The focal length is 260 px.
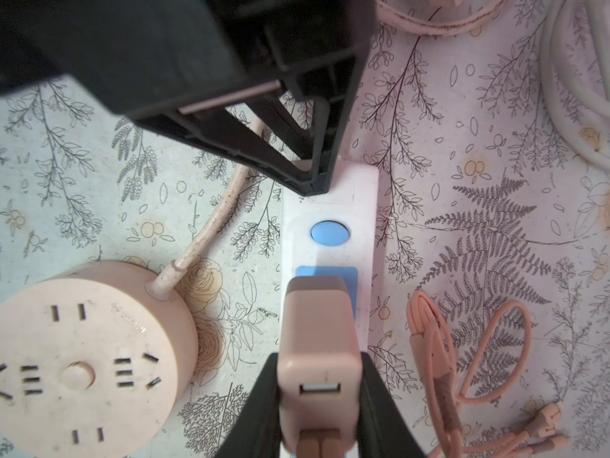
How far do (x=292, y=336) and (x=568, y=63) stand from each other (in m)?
0.200

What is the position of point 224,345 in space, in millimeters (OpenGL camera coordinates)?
(-53, -72, -174)

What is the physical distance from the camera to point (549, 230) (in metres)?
0.169

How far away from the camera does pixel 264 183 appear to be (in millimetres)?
159

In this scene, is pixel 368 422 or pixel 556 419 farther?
pixel 556 419

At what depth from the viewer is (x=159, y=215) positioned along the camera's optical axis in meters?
0.161

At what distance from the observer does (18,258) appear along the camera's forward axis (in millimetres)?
162

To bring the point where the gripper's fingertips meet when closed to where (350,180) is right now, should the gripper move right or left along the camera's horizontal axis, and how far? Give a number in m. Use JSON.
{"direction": "right", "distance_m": 0.019}

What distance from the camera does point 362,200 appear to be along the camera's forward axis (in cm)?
13.1

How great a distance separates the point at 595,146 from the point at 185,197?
0.270m

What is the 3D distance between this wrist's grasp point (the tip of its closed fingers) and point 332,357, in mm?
25

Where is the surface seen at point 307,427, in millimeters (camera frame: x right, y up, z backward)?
(1, -55, -78)

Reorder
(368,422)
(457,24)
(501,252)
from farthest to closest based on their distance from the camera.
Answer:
1. (501,252)
2. (457,24)
3. (368,422)

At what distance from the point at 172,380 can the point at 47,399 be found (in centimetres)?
6.4

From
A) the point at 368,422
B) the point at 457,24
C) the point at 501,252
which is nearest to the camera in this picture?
the point at 368,422

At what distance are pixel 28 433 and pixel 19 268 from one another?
0.085 m

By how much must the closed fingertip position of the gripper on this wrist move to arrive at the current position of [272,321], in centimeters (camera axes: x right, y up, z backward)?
(-2.5, -0.9, -7.7)

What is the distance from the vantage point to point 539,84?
6.07 inches

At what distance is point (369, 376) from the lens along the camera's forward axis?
0.076 meters

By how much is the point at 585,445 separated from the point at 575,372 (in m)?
0.063

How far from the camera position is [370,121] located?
0.155m

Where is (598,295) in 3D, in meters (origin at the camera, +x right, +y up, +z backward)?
(0.217, -0.046, -0.177)

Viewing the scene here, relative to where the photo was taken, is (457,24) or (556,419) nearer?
(457,24)

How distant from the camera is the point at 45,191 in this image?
0.515 ft

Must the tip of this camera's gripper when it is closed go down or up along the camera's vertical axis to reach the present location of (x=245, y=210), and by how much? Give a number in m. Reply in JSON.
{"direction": "up", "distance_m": 0.059}

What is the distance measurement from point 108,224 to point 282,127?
0.398 ft

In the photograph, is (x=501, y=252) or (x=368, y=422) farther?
(x=501, y=252)
